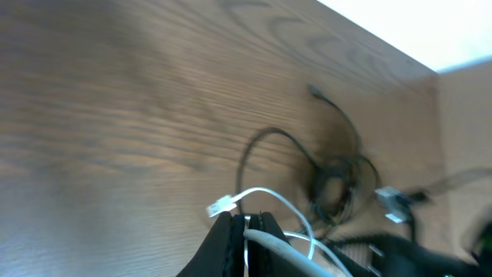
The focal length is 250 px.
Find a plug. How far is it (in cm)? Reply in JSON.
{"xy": [224, 205], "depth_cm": 33.9}
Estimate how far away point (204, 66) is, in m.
0.343
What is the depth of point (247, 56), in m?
0.392
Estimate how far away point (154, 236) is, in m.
0.282
